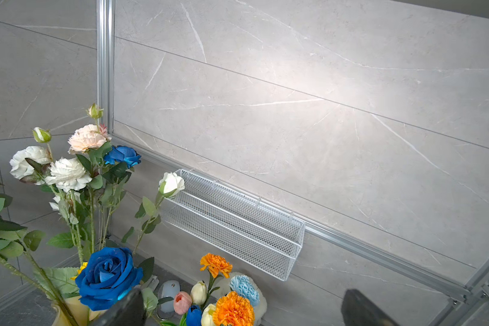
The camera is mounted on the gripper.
the blue tulip at (194,312) relative offset (hand frame): 101 millimetres to the left, 290 millimetres down, 176 millimetres forward
end effector approach distance the large blue rose at (110,275): 110 millimetres
the large blue rose at (110,275) left/right of gripper: left
